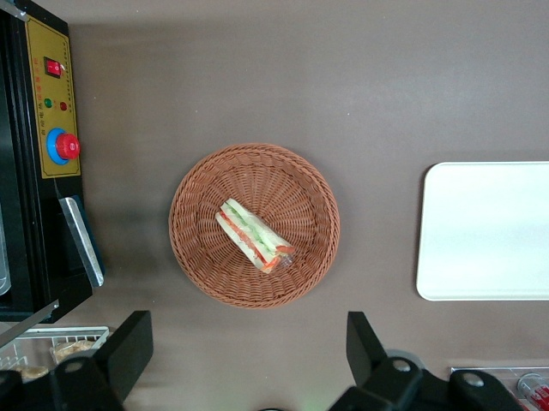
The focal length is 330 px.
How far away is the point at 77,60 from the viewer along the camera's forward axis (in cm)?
57.3

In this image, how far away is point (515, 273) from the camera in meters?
0.63

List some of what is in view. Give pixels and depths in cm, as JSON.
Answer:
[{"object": "red button", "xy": [63, 107], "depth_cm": 54.6}, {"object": "sandwich", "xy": [253, 235], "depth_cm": 53.1}, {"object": "cream tray", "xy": [485, 231], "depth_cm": 61.4}, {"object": "round reddish-brown basket", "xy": [198, 258], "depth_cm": 61.0}]

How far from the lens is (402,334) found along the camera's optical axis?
66.3 cm

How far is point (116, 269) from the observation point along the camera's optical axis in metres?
0.65

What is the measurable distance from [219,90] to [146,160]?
7.23 inches

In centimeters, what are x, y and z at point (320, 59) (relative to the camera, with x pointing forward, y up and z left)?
(56.4, 25.7, -7.4)

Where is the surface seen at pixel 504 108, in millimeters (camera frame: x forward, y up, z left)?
(572, 177, -395)

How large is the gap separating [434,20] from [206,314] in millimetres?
672

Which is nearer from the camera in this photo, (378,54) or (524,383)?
(378,54)

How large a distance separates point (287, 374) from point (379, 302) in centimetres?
24.3

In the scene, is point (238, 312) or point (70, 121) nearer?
point (70, 121)

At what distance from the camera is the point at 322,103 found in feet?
1.90

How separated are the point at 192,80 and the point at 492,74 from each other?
0.51m

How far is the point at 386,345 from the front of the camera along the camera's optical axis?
2.193ft

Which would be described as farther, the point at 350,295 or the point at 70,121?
the point at 350,295

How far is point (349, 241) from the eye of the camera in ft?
2.06

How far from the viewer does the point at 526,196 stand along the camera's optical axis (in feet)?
1.97
